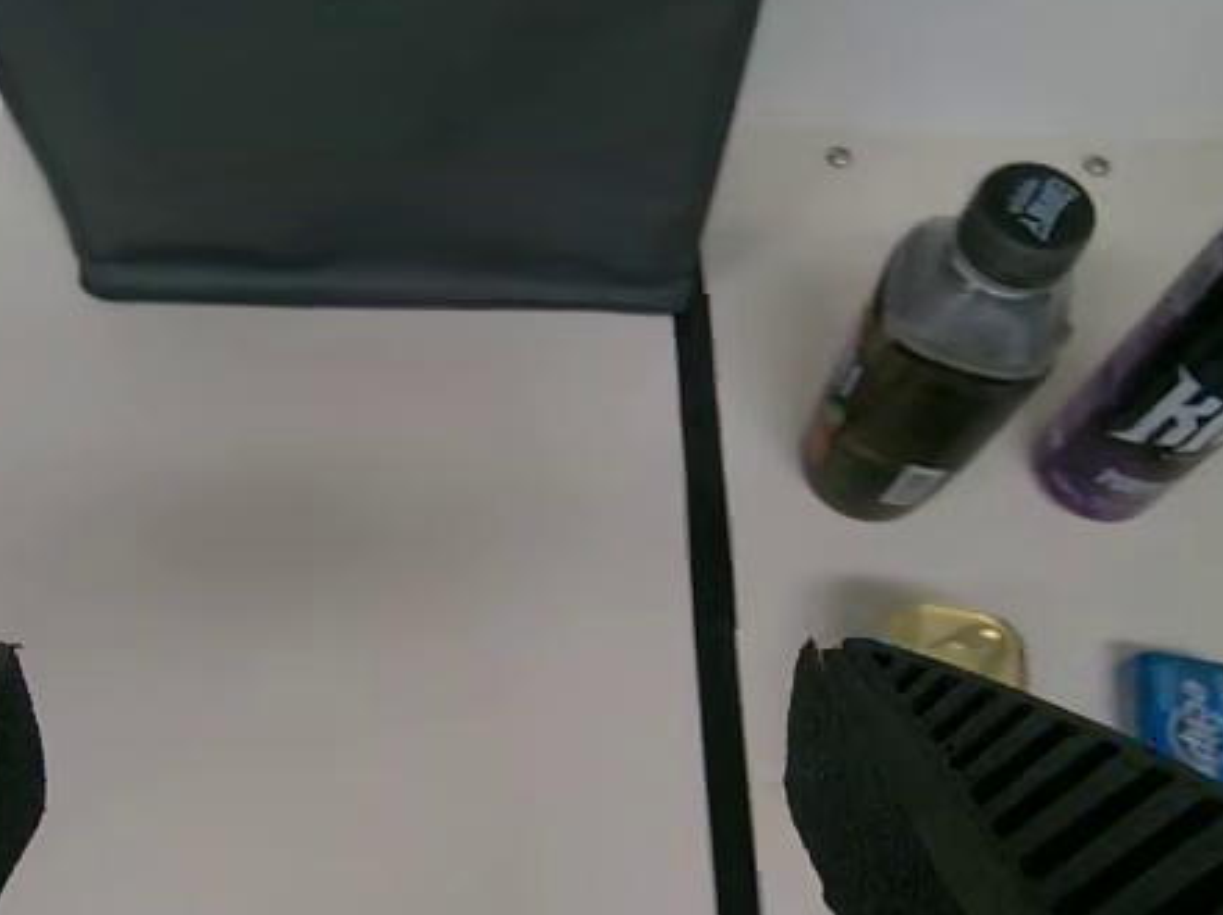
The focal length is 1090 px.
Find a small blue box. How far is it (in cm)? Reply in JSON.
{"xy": [1177, 694], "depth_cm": 43.4}
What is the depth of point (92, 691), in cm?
45.4
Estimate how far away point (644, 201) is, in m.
0.482
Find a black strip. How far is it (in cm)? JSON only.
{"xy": [708, 533], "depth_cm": 49.2}
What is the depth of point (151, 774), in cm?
44.0
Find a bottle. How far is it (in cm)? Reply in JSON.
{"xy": [963, 334], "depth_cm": 38.2}
